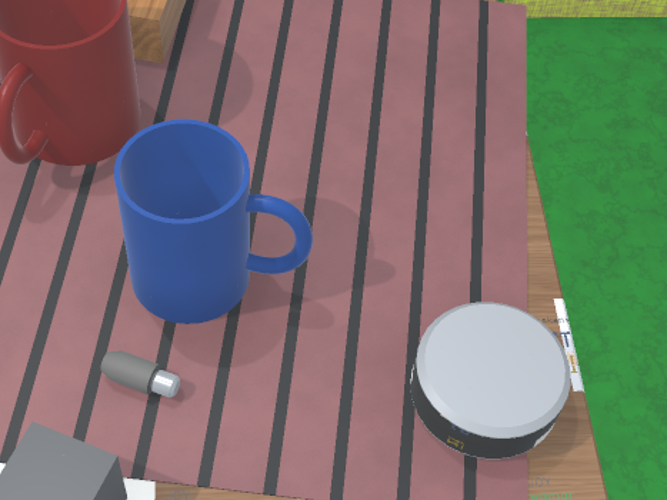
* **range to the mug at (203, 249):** 57.7 cm
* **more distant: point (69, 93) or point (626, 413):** point (626, 413)
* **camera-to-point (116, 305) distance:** 63.9 cm
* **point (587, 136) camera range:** 201.6 cm
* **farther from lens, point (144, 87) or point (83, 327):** point (144, 87)
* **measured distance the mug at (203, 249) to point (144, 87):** 20.6 cm
